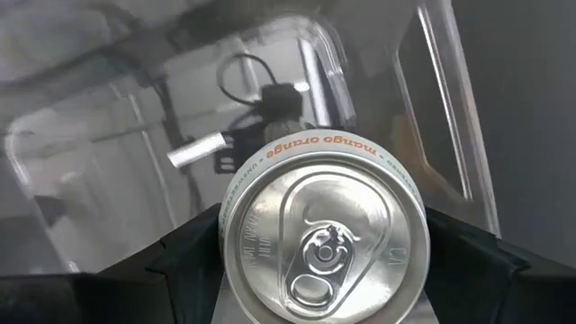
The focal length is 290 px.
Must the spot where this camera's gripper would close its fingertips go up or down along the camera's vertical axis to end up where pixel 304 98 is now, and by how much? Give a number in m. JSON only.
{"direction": "up", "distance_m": 0.062}

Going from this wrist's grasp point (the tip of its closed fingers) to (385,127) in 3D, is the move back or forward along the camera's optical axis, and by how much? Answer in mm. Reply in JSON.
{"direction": "forward", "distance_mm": 94}

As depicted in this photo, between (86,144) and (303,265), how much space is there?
0.623ft

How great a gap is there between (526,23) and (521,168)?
0.328ft

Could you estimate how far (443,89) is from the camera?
0.657 ft

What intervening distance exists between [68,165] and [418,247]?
22.3cm

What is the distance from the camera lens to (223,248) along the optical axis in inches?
3.04

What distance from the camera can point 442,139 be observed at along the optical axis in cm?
20.6

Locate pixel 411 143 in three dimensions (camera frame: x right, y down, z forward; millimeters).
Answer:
(86, -14, 205)

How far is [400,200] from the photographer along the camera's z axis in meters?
0.076

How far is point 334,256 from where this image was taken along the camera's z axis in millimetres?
76

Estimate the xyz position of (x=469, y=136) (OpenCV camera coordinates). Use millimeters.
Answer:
(128, -19, 206)

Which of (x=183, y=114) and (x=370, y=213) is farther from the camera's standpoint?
(x=183, y=114)

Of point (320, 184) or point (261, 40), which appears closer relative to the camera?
point (320, 184)

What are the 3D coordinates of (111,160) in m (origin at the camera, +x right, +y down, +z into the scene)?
(-0.122, -0.002, 0.200)

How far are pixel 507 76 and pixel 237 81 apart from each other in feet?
0.610

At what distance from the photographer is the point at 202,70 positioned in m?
0.191

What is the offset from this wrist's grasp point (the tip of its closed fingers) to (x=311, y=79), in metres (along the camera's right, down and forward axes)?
(0.005, -0.074, 0.087)

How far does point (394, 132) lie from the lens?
0.204 m

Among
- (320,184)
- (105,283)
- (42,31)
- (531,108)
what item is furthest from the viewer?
(531,108)

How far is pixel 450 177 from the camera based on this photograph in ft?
0.690

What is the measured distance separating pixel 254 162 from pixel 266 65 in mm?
129

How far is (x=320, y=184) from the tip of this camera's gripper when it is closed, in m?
0.037

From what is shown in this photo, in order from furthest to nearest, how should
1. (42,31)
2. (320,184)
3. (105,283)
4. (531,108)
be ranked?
(531,108) → (42,31) → (320,184) → (105,283)

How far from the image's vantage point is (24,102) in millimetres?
188

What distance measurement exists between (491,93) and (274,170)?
0.200 meters
